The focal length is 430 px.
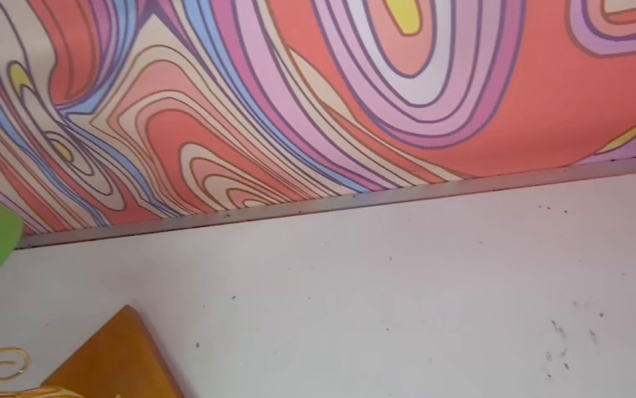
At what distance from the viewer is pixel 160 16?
436 millimetres

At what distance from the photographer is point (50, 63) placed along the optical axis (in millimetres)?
502

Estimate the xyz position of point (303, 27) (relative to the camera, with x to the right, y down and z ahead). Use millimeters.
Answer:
(-12, -154, 414)

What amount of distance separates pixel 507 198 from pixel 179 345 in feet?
1.31

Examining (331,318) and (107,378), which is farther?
(107,378)

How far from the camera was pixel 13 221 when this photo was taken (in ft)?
1.34

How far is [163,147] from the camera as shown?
1.860 feet

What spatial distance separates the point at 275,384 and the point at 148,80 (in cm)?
33.7

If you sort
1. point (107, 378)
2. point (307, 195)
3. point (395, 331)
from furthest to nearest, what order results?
point (307, 195) > point (107, 378) > point (395, 331)

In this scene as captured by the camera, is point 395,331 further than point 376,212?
No

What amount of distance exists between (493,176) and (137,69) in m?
0.42

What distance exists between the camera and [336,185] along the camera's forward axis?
1.837ft

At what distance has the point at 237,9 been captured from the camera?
1.360 ft

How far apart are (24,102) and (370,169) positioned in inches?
16.77

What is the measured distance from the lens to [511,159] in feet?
1.56

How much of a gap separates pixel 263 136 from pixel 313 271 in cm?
16.4

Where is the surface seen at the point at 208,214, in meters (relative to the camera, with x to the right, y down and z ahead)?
(-0.157, 0.022, 0.640)

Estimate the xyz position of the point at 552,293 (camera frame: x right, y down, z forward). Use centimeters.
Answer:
(21.8, 8.3, 37.3)

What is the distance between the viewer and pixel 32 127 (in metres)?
0.58

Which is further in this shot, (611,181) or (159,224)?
(159,224)

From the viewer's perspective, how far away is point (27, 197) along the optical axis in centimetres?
69.6

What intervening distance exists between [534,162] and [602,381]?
23.4 centimetres

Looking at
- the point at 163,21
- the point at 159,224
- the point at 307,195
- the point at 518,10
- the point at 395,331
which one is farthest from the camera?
the point at 159,224
